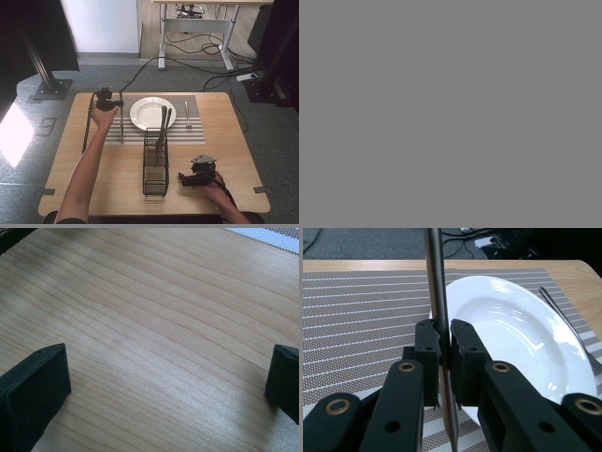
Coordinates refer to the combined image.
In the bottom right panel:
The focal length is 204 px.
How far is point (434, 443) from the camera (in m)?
0.183
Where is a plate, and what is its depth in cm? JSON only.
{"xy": [521, 330], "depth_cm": 27.7}
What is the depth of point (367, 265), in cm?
26.5
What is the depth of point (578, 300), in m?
0.389
